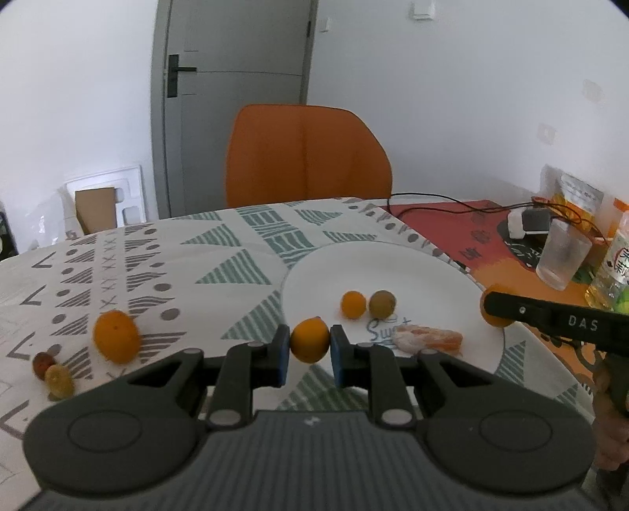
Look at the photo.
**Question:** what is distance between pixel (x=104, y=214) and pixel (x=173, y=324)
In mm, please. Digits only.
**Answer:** 1462

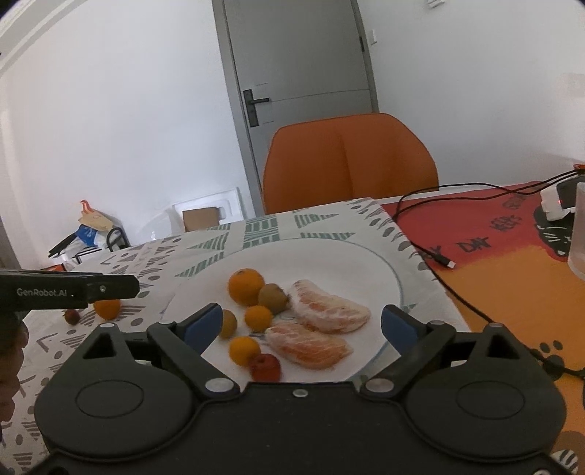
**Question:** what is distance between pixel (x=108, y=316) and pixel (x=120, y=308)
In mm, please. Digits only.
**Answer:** 23

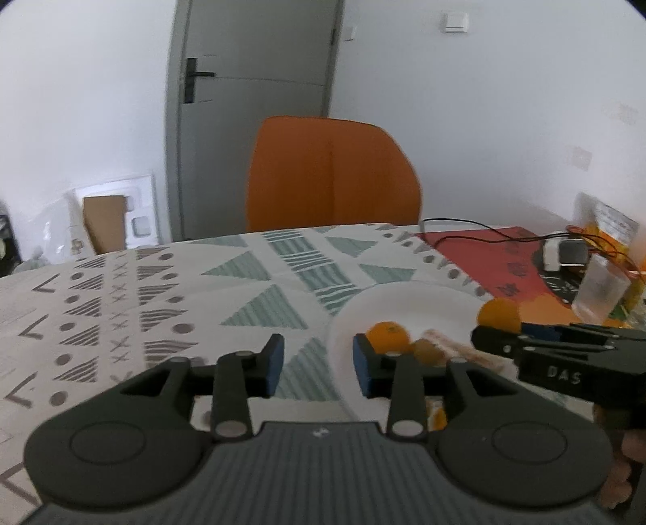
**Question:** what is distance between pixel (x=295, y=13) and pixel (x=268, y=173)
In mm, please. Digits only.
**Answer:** 1282

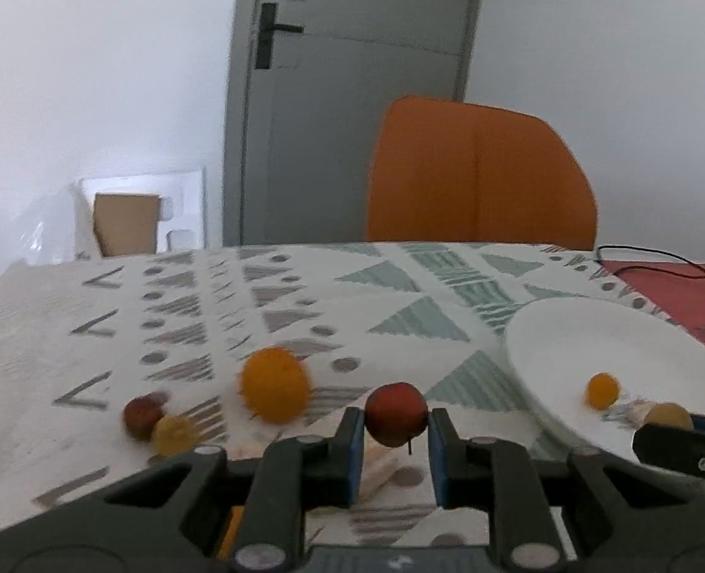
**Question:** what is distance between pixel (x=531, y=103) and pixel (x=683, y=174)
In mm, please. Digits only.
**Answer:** 625

